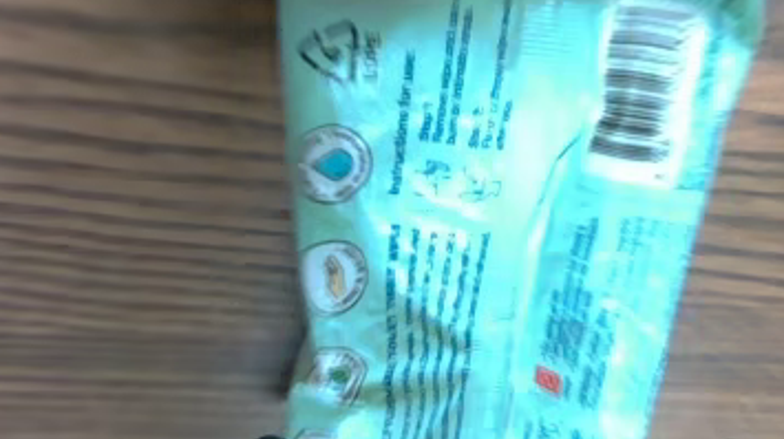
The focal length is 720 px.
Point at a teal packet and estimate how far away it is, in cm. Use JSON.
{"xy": [515, 73], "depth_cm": 10.7}
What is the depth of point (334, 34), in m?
0.105
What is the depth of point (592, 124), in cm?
11.1
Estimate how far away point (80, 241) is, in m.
0.142
